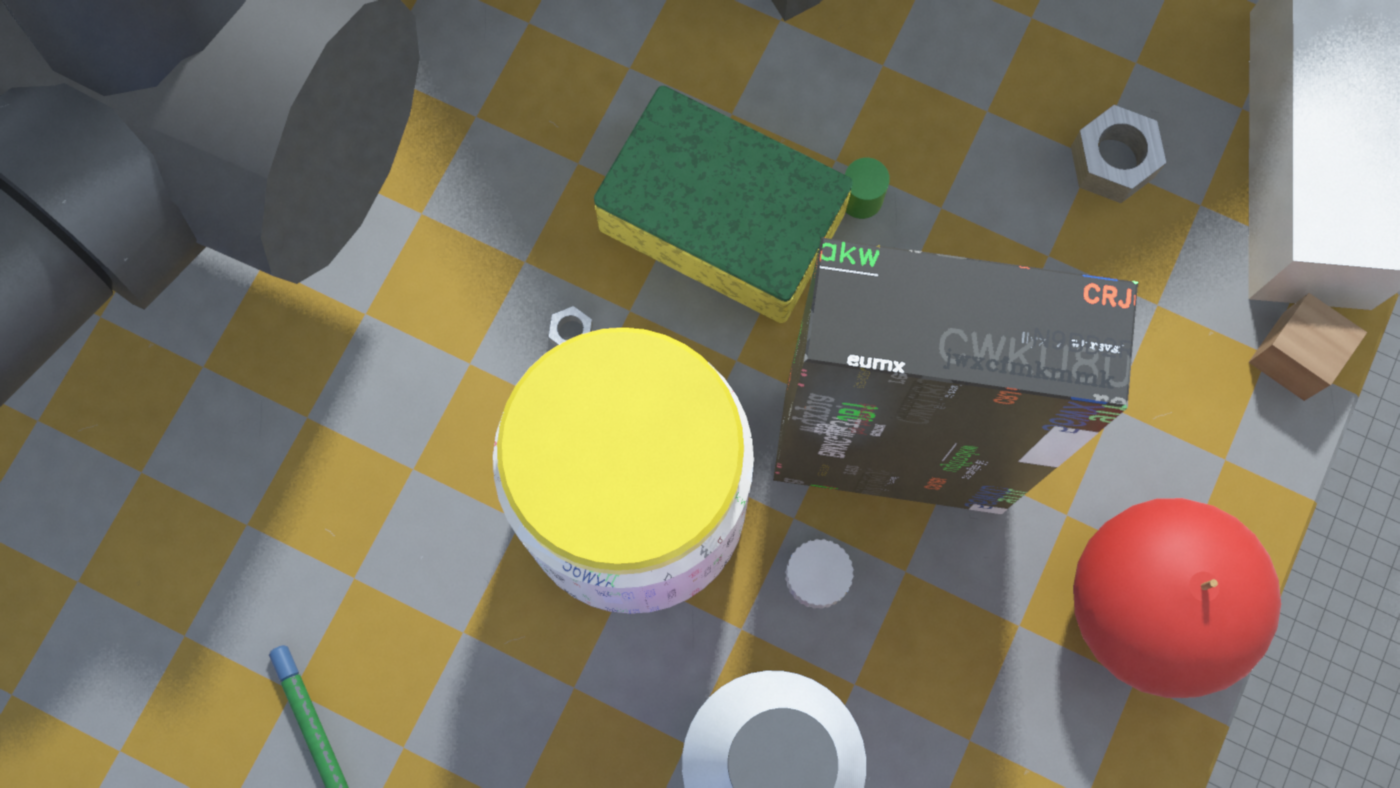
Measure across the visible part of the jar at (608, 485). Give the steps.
Physical size ≈ 8.7 cm
Endpoints: (535, 559), (719, 375)
Size in pixels = √((719 − 535)² + (559 − 375)²) = 260 px
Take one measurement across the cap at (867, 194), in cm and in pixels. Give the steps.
Physical size ≈ 2.4 cm
Endpoints: (867, 157), (867, 217)
Size in pixels = 217 − 157 = 60 px
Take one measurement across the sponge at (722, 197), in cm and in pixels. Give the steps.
Physical size ≈ 6.3 cm
Endpoints: (684, 273), (756, 131)
Size in pixels = √((756 − 684)² + (273 − 131)²) = 159 px
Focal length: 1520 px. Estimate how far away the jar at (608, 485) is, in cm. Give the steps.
Distance = focal length × physical size ÷ size in pixels = 1520 × 8.7 ÷ 260 = 50.9 cm
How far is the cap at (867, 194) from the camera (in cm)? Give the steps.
Distance = focal length × physical size ÷ size in pixels = 1520 × 2.4 ÷ 60 = 60.8 cm
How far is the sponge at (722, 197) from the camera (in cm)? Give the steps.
Distance = focal length × physical size ÷ size in pixels = 1520 × 6.3 ÷ 159 = 60.2 cm
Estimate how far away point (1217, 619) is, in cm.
52.6
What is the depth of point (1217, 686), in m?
0.540
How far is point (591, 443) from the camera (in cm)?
49.5
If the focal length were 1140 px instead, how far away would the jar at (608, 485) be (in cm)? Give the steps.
Distance = focal length × physical size ÷ size in pixels = 1140 × 8.7 ÷ 260 = 38.1 cm
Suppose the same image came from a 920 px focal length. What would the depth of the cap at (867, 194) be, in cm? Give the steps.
Distance = focal length × physical size ÷ size in pixels = 920 × 2.4 ÷ 60 = 36.8 cm
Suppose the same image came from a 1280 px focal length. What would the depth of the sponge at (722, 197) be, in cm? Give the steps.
Distance = focal length × physical size ÷ size in pixels = 1280 × 6.3 ÷ 159 = 50.7 cm
